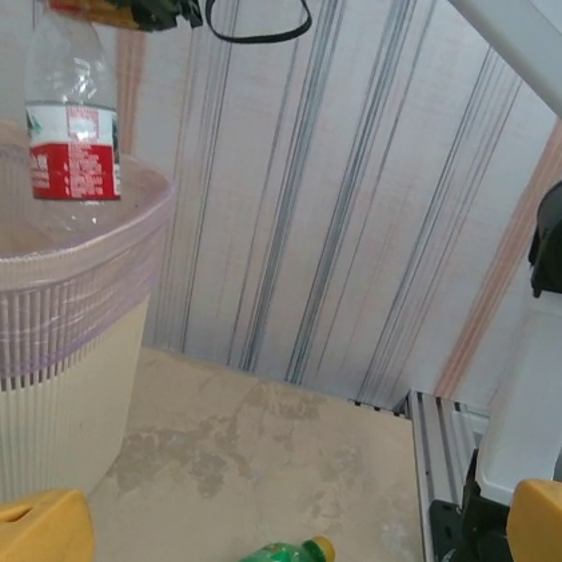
[request] How far must you still advance to be level with the red-labelled bottle seen at column 72, row 134?
[reply] Around 306 millimetres
[request] Is the red-labelled bottle seen at column 72, row 134 right of the gripper or left of it?
[reply] Left
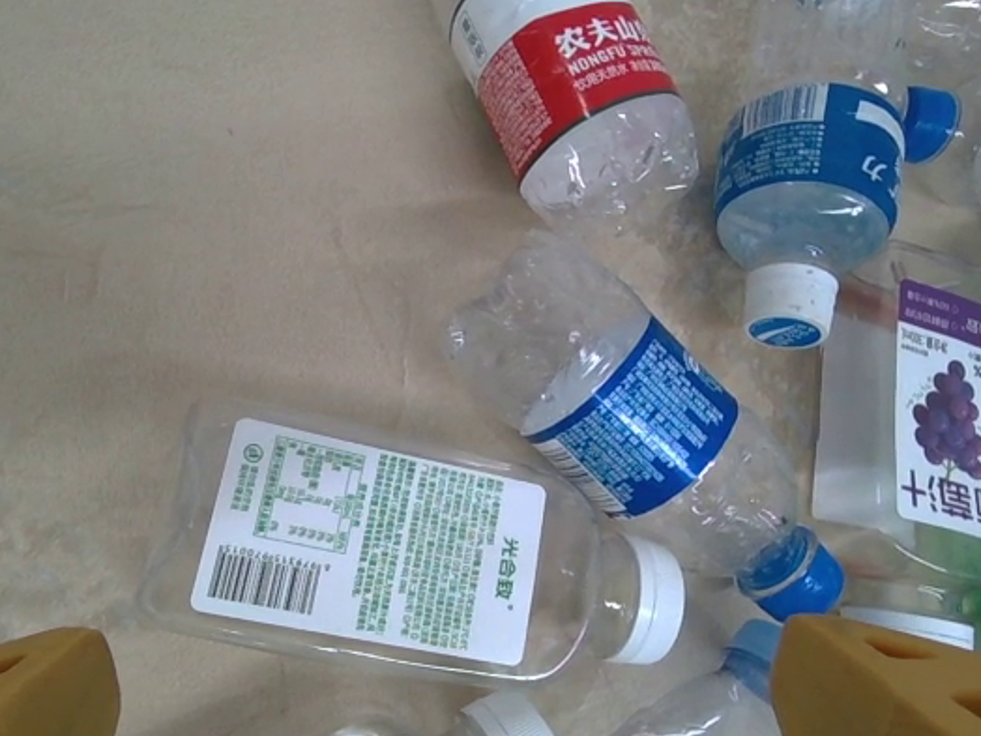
[request] How far must you still advance to be level with the white-label bottle seen at column 403, row 544?
[reply] Around 96 millimetres
